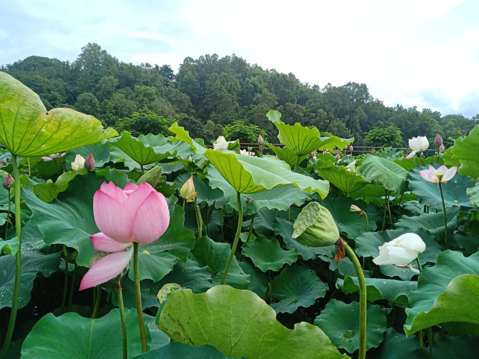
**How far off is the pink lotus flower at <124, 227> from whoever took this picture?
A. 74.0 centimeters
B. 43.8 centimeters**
A. 74.0 centimeters

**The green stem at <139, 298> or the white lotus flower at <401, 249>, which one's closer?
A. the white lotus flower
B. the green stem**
B. the green stem

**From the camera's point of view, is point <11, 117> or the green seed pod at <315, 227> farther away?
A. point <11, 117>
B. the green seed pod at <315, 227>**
A. point <11, 117>

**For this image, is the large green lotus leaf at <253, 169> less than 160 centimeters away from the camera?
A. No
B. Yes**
B. Yes

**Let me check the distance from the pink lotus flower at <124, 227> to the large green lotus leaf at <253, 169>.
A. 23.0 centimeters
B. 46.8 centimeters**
B. 46.8 centimeters

